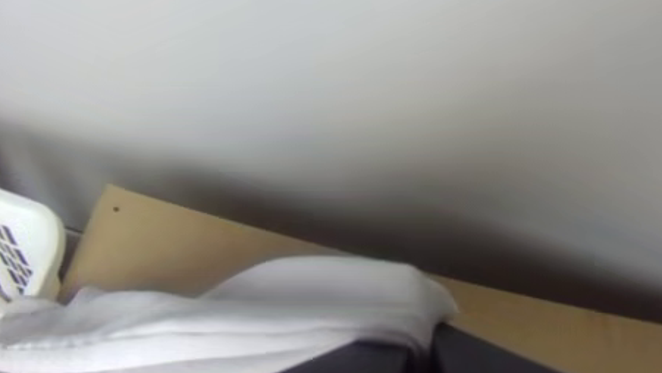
(1) How far from the camera would you say point (649, 178) is? A rough figure will do.
Solution: 52 centimetres
(2) depth from camera for point (300, 82)
A rough figure will do.
Solution: 54 centimetres
(3) Is point (595, 143) less than 70 centimetres from the camera? Yes or no?
Solution: yes
